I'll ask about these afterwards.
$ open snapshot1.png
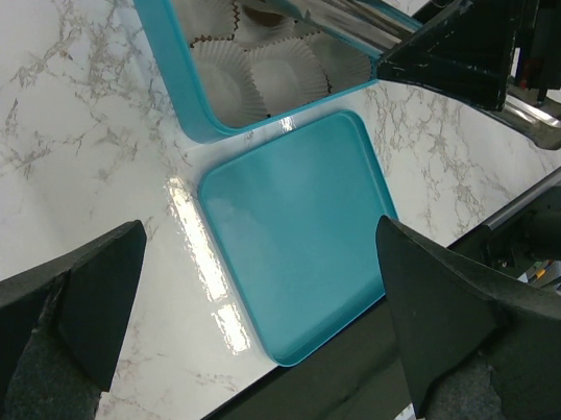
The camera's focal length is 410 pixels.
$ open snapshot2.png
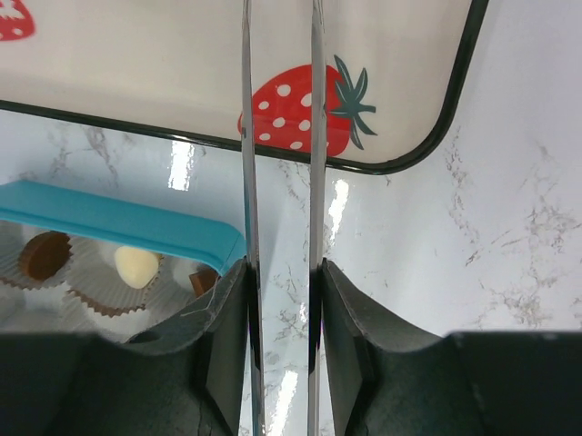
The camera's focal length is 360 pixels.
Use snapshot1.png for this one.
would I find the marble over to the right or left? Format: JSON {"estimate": "left"}
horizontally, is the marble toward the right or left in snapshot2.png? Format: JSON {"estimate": "right"}
